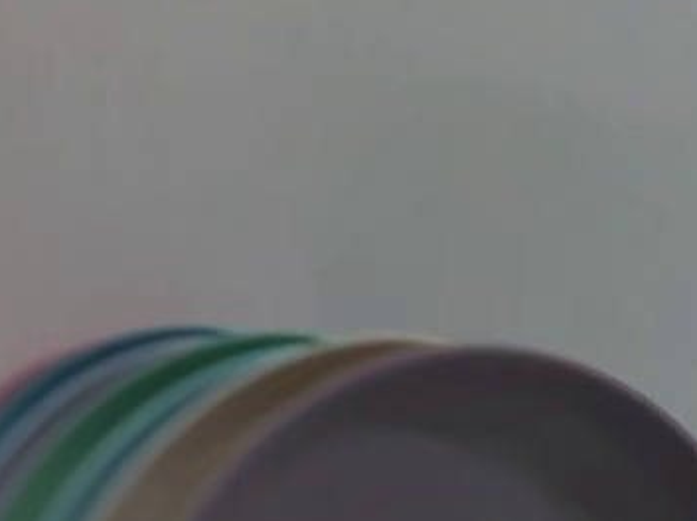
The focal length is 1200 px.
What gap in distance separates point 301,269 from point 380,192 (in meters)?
0.047

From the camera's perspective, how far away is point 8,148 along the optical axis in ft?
1.543

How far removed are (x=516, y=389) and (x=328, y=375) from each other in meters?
0.047

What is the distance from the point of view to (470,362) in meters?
0.291

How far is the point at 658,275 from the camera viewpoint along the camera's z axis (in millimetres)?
533

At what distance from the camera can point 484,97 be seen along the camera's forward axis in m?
0.516

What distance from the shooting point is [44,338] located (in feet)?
1.527

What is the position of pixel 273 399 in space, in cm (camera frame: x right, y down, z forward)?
(-1.9, 3.5, 30.0)

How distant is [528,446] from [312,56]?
241 mm

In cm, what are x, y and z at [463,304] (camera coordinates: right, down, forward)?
(4.9, 1.9, 51.0)

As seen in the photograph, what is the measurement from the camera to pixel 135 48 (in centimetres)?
48.2

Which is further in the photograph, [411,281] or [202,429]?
[411,281]

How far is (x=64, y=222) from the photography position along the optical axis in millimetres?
474

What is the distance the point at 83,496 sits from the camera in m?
0.326

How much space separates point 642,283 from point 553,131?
0.078 metres

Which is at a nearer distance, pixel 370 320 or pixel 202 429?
pixel 202 429

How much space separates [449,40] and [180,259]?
0.486 ft

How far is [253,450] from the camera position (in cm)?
27.5

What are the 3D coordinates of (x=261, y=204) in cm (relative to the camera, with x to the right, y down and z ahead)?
(-3.6, -2.3, 49.6)

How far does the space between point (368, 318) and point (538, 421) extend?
198mm

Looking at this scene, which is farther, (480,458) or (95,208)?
(95,208)
